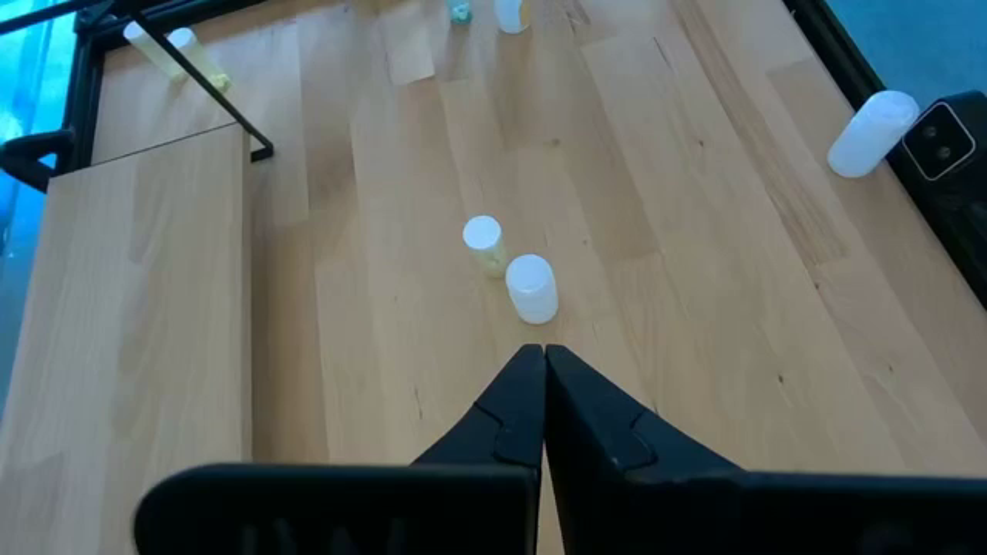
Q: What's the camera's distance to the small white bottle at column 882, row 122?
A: about 33.7 centimetres
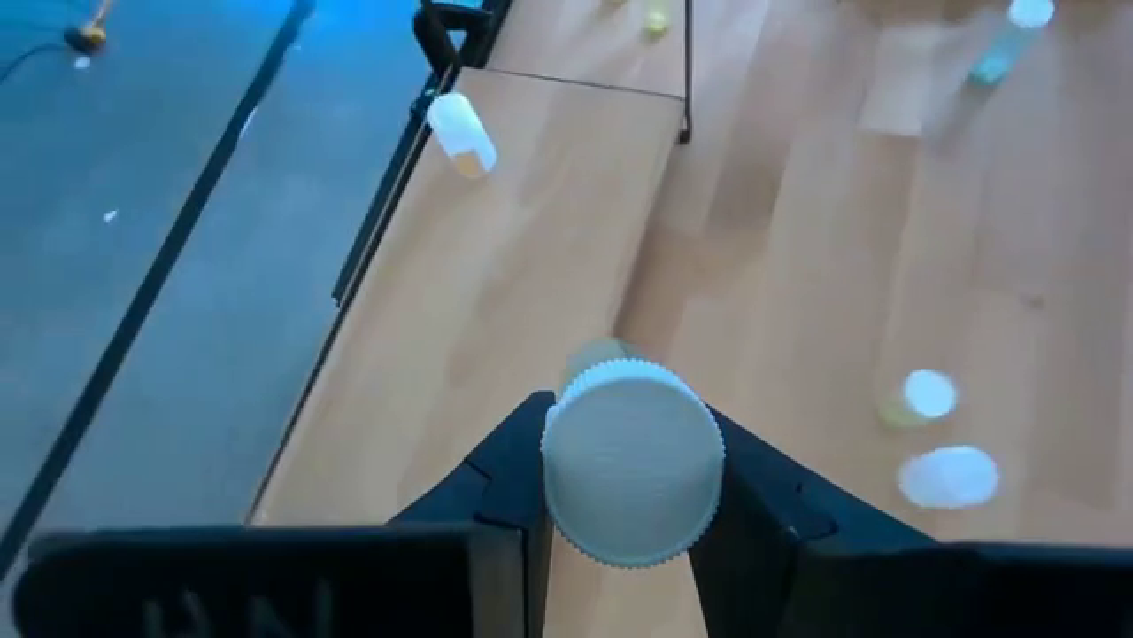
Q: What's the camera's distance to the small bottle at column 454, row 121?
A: about 39.9 centimetres
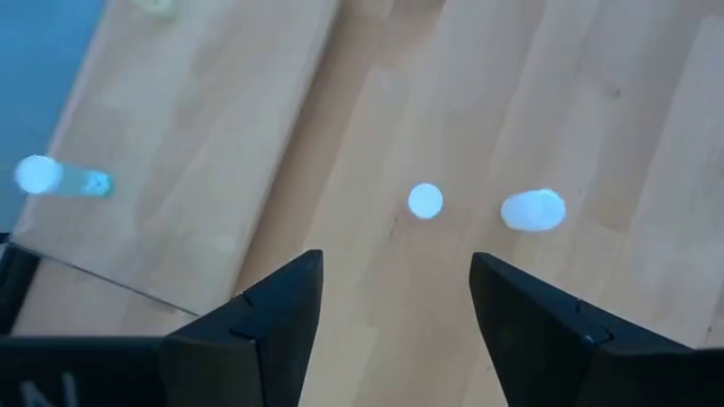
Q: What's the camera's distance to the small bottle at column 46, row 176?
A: about 25.4 centimetres
